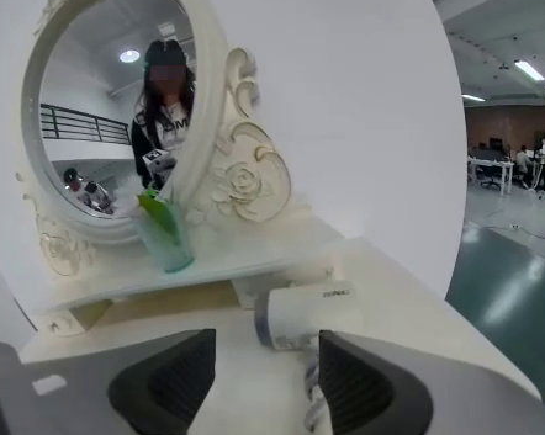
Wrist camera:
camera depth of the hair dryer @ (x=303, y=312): 179mm.
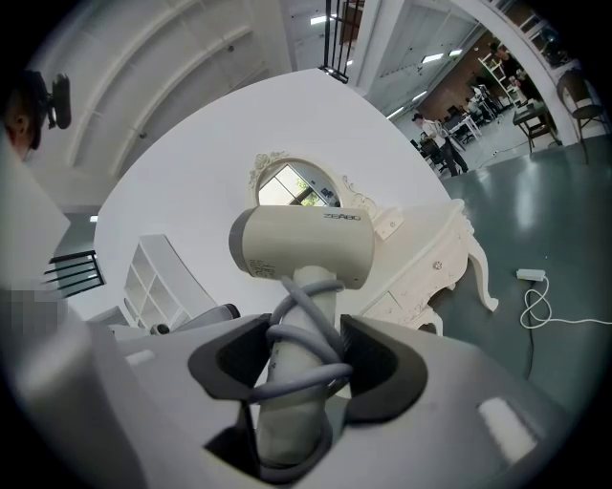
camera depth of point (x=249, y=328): 70mm.
